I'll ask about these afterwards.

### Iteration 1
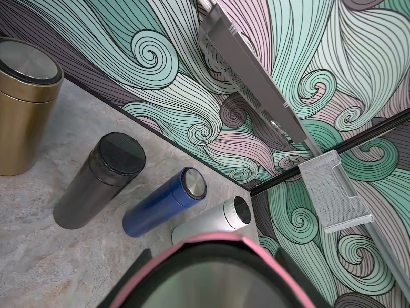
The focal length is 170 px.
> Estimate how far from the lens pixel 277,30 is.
That's 17.8 in.
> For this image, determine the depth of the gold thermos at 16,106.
Estimated at 8.6 in.
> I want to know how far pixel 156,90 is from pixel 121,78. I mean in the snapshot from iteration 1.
Roughly 4.0 in.
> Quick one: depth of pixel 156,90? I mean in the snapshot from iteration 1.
It's 22.5 in away.

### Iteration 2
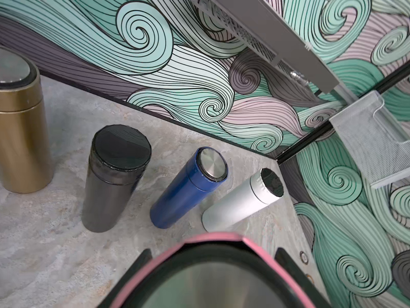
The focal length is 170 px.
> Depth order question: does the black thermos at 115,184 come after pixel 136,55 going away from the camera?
no

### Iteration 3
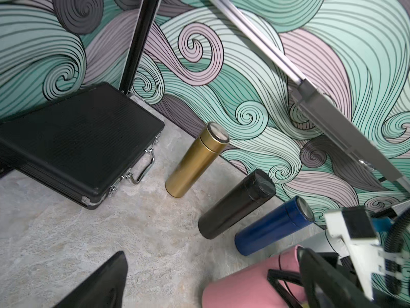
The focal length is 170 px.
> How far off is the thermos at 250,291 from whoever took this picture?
Looks like 10.4 in.

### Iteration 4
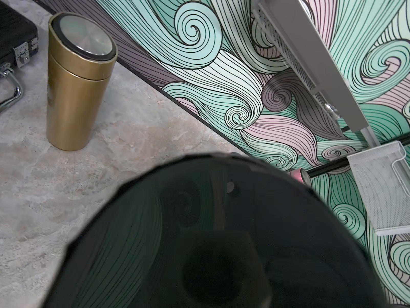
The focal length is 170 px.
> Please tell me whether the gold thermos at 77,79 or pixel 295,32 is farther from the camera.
Pixel 295,32.
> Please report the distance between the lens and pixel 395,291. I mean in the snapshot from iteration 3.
Roughly 7.0 in from the viewpoint.
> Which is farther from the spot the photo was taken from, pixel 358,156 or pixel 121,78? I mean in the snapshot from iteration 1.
Looks like pixel 358,156.
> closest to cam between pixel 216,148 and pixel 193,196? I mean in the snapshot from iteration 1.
Pixel 193,196.
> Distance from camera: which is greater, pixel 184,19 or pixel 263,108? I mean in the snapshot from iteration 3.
My answer is pixel 263,108.
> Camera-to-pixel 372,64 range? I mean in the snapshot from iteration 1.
The depth is 19.6 in.
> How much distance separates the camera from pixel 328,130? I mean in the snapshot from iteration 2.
Around 28.7 in.
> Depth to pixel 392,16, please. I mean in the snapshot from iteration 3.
The camera is 17.0 in from pixel 392,16.
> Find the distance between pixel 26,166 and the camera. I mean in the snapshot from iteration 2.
10.6 in.
